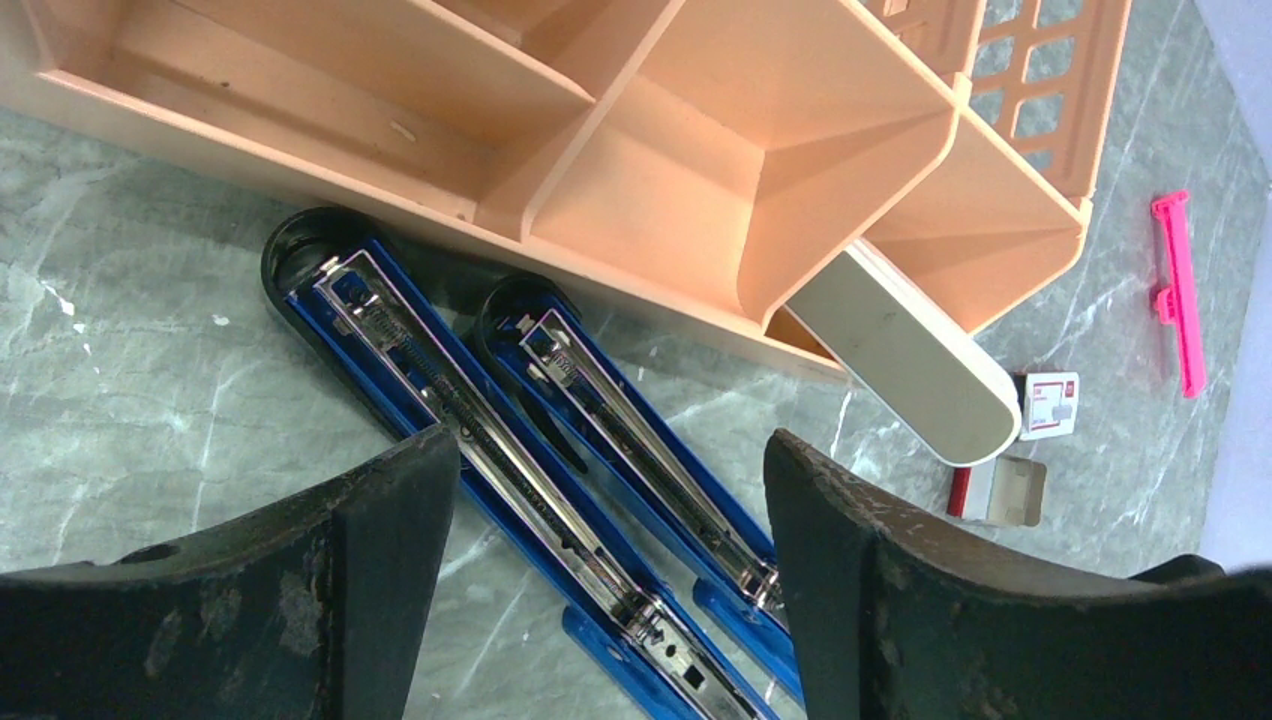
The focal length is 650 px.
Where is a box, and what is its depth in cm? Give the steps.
Position in the image: (1049, 389)
Opposite edges: (1047, 372), (1050, 437)
Size in pixels = sqrt((1050 - 1047)**2 + (437 - 372)**2) = 65 px
Physical size ~ 4.0 cm
Distance = focal length * physical size / size in pixels = 650 * 4.0 / 65 = 40.0 cm
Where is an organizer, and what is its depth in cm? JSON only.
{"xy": [656, 149], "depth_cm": 18.1}
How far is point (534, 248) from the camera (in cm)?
14.5
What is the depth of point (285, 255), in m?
0.15
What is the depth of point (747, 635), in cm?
24.7
